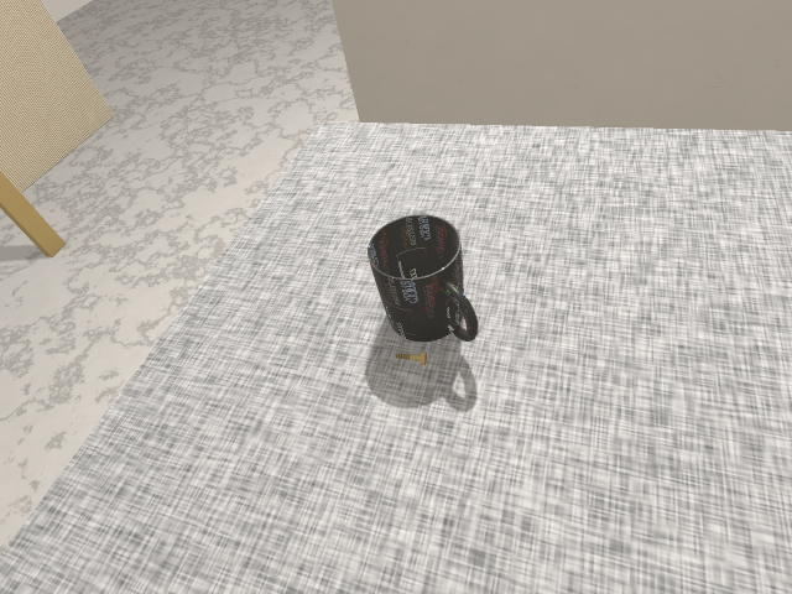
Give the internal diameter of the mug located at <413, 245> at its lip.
~7.7 centimeters.

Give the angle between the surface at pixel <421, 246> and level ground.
~89°.

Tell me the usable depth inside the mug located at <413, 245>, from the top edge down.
~8.6 centimeters.

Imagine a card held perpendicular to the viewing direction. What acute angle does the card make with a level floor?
~42°.

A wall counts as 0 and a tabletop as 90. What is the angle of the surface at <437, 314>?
~2°.

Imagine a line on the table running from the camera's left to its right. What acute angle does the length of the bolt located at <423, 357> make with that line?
~14°.

